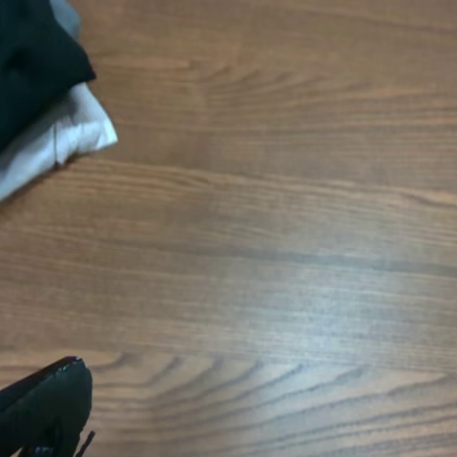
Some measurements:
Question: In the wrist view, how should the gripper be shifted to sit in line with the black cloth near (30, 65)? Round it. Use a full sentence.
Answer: In the plane at right angles to the fingers, the tool must move to align with the black cloth near (30, 65) by 17 cm to the left and 5 cm up.

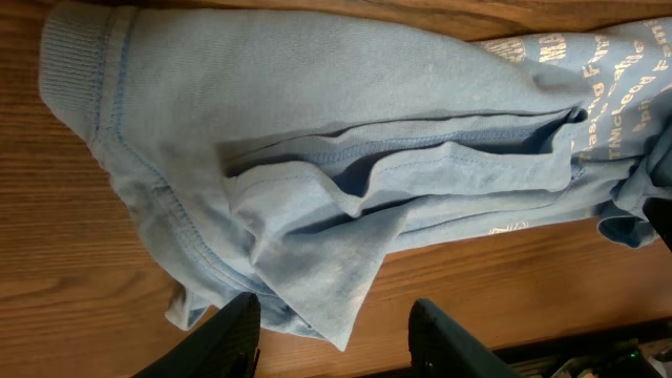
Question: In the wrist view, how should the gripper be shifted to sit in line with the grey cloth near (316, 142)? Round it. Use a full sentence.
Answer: In the plane at right angles to the fingers, the tool must move to align with the grey cloth near (316, 142) by 1 cm to the left and 2 cm up.

